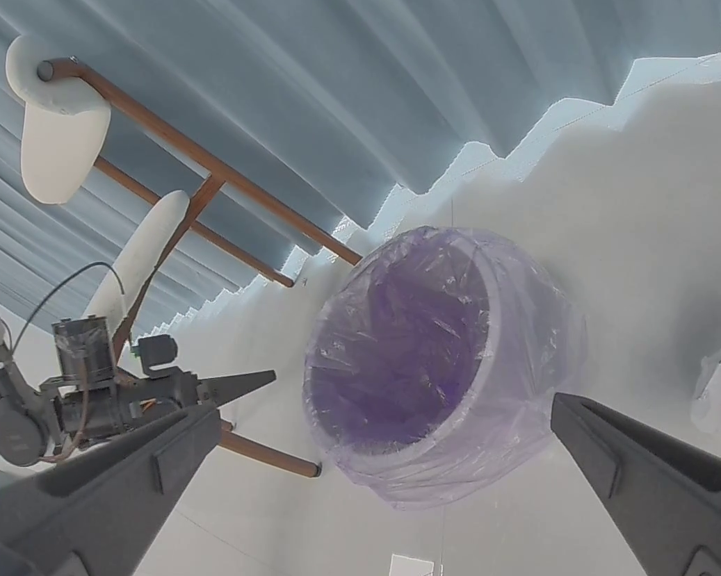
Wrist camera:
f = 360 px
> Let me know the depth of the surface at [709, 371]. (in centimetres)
Roughly 27.7 centimetres.
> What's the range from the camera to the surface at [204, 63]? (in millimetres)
I'd estimate 568 millimetres.
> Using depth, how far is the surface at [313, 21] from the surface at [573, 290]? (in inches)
Close to 23.1 inches.
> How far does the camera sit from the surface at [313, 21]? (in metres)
Close to 0.495 metres.
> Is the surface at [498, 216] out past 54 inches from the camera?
Nope
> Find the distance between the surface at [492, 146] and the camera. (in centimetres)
Estimated at 61.5 centimetres.
